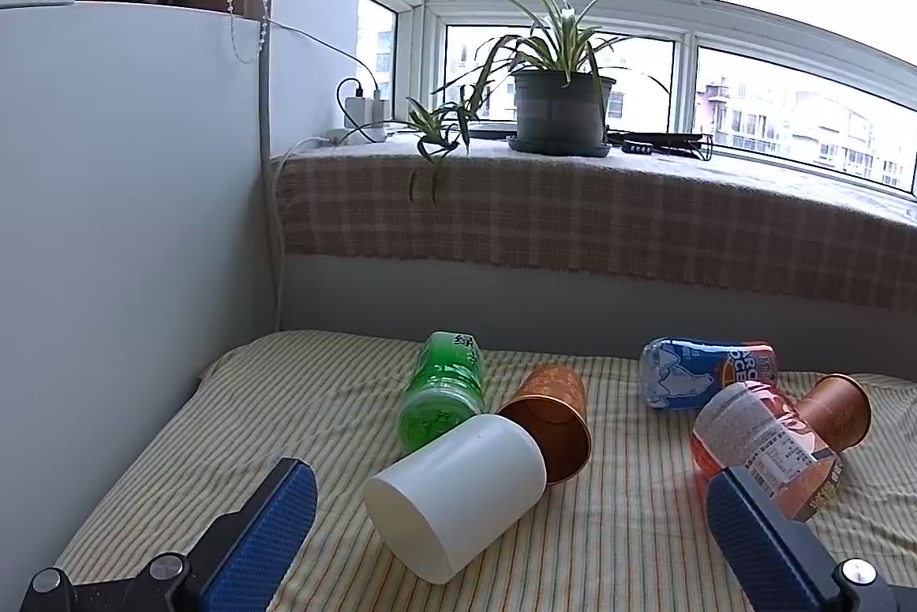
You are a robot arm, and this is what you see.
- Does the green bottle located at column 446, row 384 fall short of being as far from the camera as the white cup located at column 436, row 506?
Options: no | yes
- no
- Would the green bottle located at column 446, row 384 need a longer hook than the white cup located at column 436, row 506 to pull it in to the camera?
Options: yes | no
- yes
